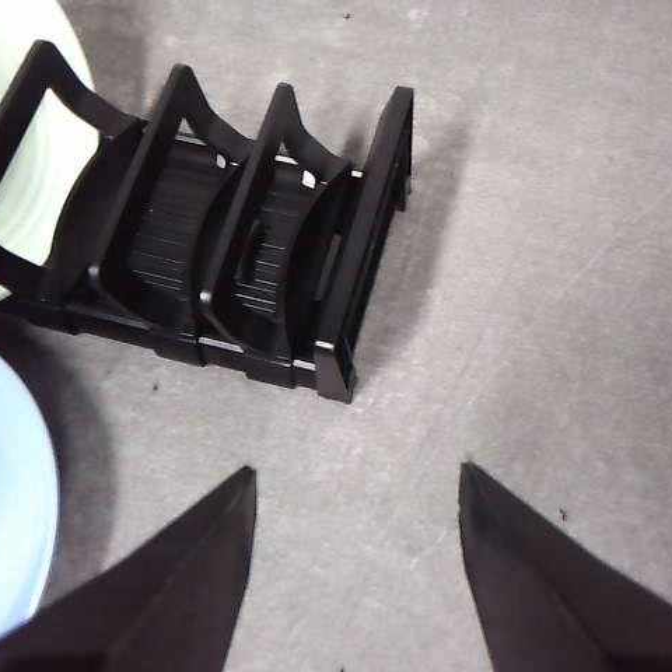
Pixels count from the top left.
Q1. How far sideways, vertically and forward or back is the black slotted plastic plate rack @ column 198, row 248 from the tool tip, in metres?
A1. left 0.074 m, up 0.002 m, forward 0.187 m

